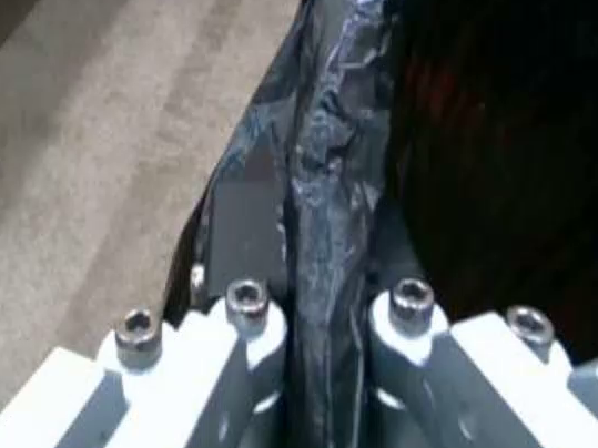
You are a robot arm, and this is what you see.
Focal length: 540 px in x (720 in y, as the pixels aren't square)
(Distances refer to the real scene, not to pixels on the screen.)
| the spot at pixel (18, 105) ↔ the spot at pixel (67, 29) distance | 169 mm |
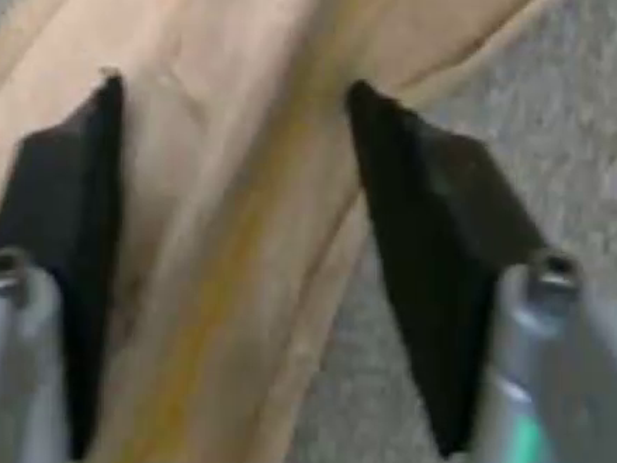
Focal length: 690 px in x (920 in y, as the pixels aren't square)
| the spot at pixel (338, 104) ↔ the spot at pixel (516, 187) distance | 41 mm |
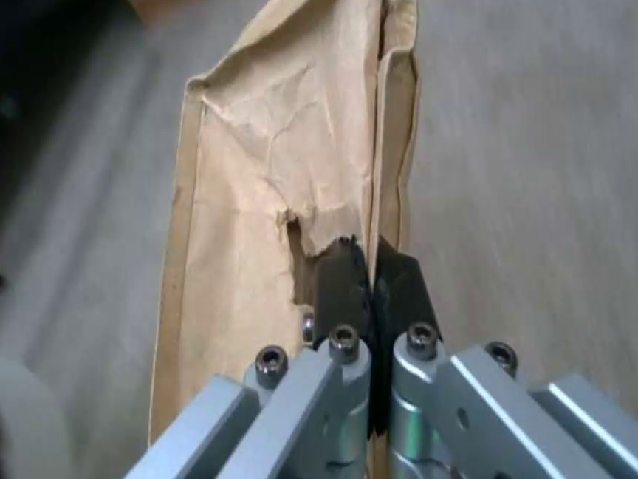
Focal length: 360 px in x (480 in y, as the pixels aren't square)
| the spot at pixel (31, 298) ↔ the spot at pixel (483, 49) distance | 868 mm |
